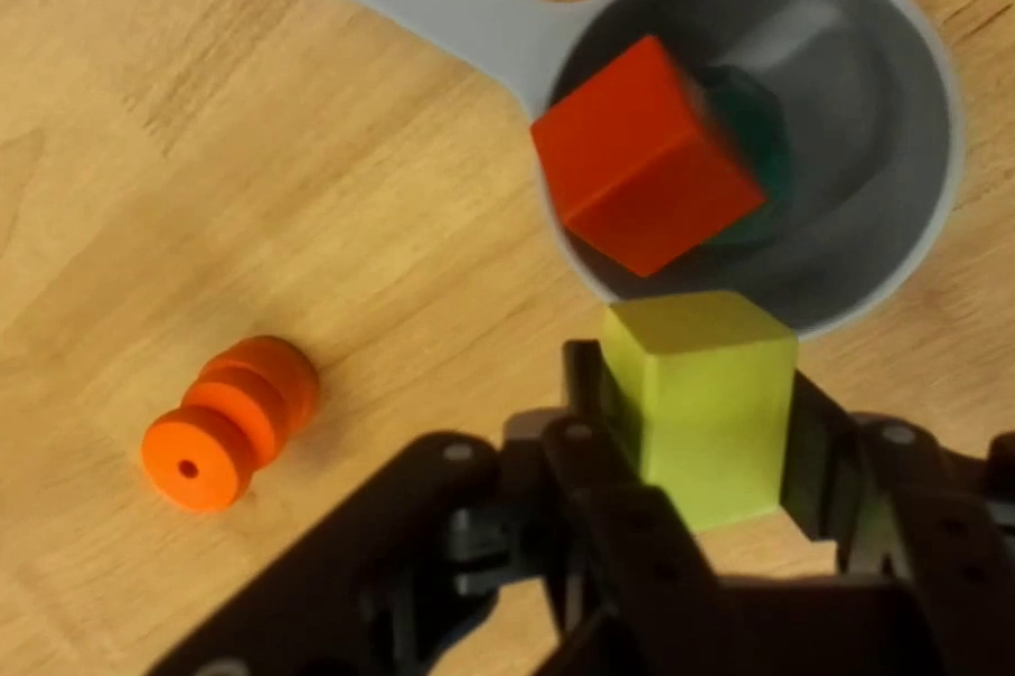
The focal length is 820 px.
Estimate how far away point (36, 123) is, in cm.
28.1
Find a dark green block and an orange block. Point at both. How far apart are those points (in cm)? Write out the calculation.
Dark green block: at (757, 135), depth ~ 19.9 cm
Orange block: at (638, 158), depth ~ 15.5 cm
Offset across the image ~ 3.7 cm
Depth offset = 19.9 - 15.5 = 4.4 cm
Total distance = sqrt(offset across the image**2 + depth offset**2) = sqrt(3.7**2 + 4.4**2) = 5.7 cm
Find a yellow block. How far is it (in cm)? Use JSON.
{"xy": [717, 422], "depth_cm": 14.2}
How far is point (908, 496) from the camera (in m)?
0.103
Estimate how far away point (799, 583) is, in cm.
9.7
